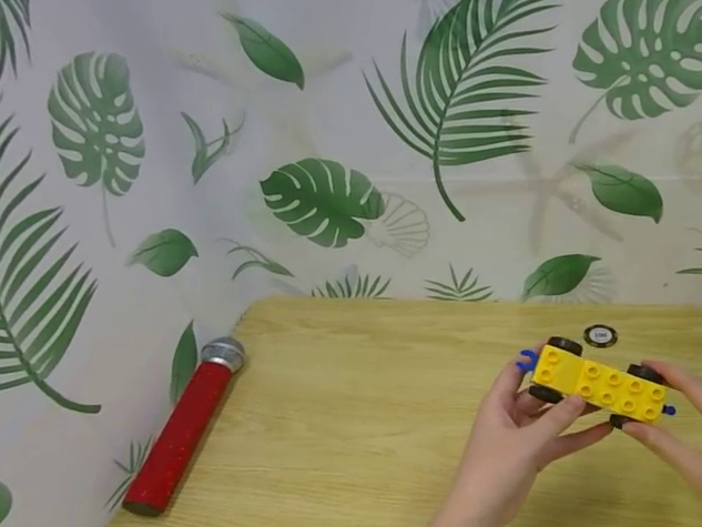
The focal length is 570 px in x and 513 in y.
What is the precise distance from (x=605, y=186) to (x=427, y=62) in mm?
236

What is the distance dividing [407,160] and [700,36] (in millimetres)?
315

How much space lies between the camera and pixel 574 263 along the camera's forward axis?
674mm

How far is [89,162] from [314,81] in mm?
219

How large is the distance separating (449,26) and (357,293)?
16.43 inches

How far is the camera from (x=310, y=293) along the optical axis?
837mm

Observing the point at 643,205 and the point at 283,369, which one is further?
the point at 283,369

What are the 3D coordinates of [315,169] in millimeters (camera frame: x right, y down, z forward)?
(-39, -121, 683)

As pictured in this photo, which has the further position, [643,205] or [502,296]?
[502,296]

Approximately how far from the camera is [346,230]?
0.741m

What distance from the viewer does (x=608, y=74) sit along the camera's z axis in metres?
0.502

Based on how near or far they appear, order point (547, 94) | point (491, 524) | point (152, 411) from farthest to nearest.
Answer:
point (152, 411) > point (547, 94) > point (491, 524)

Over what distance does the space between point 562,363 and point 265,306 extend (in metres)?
0.535

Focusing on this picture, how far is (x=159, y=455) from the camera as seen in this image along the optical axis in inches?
25.64

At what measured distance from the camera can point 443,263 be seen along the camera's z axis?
0.732 metres

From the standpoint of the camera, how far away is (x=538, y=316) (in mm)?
704

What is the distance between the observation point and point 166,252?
66.9 centimetres

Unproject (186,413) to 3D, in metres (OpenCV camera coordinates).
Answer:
(-0.177, 0.183, 0.681)

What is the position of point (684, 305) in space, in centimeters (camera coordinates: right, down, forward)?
(40.8, 5.7, 64.6)

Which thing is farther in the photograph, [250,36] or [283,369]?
[283,369]

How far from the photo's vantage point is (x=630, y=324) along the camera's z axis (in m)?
0.651

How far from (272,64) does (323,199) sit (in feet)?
0.601

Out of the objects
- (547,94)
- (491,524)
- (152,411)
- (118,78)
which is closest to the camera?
(491,524)
